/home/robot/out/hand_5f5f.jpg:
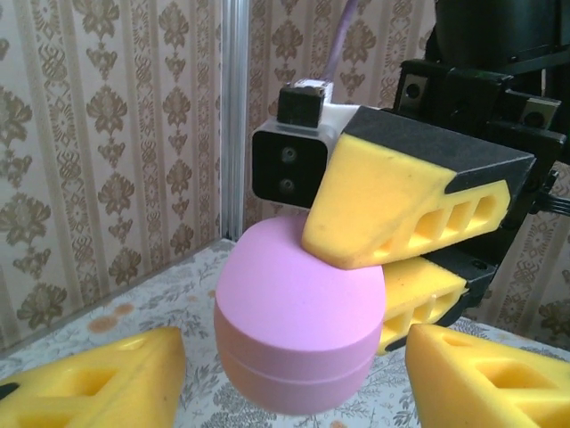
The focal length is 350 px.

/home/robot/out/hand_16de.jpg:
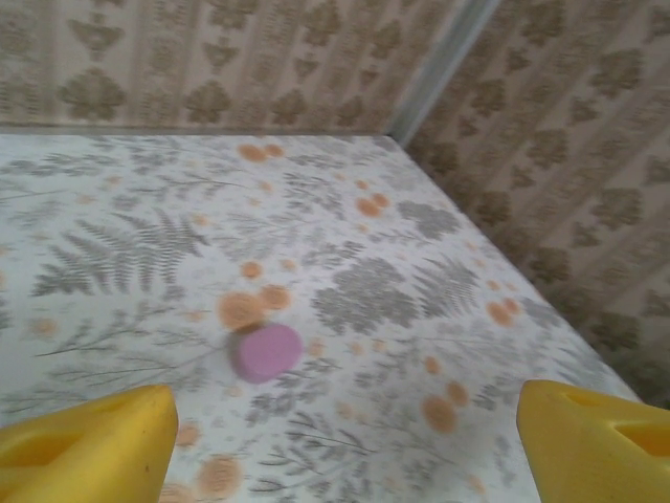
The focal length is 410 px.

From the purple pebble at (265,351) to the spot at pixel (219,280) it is 97 mm.
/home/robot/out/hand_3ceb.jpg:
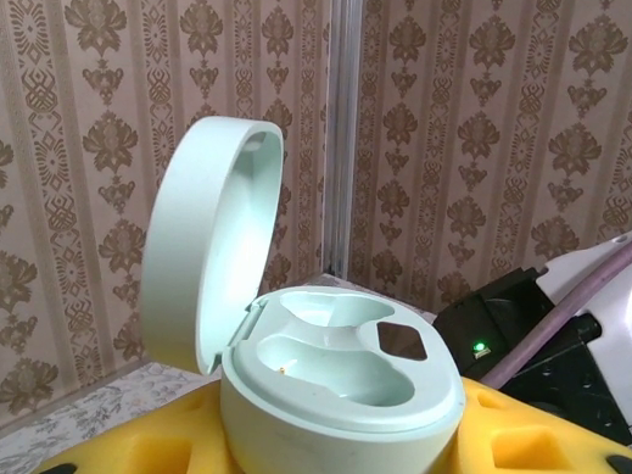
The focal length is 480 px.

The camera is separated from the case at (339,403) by 62 mm.
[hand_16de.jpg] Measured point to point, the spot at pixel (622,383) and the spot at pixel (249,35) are 709 mm apart.
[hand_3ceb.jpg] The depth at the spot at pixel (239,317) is 93 mm.
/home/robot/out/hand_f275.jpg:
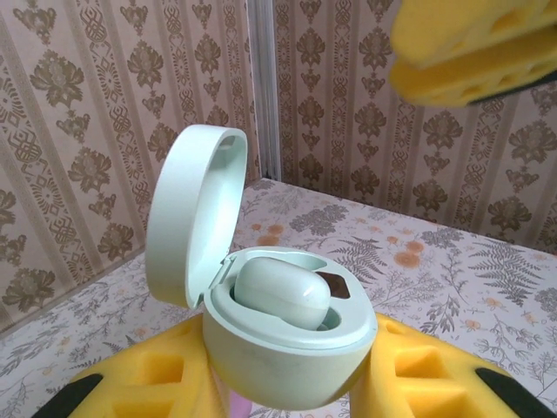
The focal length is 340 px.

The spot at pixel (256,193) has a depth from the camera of 776 mm.
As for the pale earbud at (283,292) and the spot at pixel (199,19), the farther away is the spot at pixel (199,19).
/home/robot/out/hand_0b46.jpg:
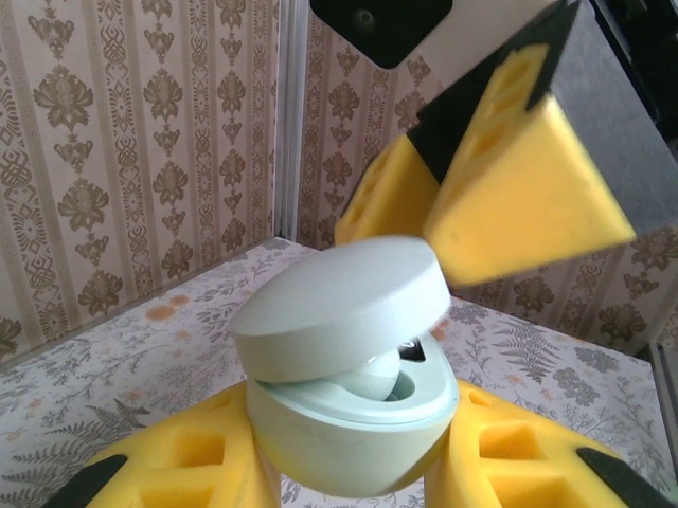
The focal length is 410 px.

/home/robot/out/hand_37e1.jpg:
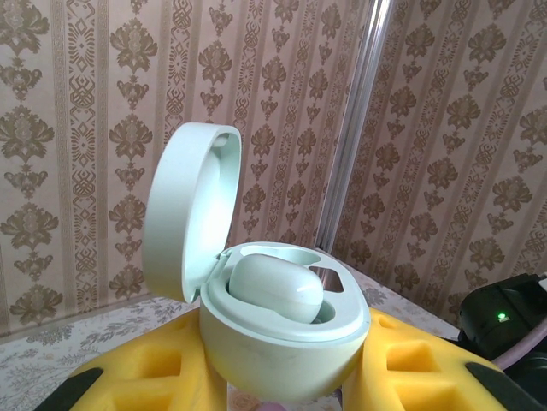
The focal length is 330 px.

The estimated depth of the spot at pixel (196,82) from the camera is 578 mm.
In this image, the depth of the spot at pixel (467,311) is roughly 277 mm.
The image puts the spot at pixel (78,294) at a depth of 568 mm.
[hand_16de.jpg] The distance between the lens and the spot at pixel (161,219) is 419 mm.
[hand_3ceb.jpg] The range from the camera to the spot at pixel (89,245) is 590 mm.
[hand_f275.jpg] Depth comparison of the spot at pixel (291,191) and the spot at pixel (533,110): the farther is the spot at pixel (291,191).
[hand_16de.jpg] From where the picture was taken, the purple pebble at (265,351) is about 343 mm away.
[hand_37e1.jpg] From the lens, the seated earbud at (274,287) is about 68 mm away.
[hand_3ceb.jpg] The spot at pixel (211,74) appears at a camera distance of 659 mm.
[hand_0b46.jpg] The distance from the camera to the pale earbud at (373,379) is 66 mm.
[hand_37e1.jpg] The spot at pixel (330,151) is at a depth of 903 mm.
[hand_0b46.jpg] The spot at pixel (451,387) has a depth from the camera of 72 mm.
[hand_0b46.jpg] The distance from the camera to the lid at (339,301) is 62 mm.
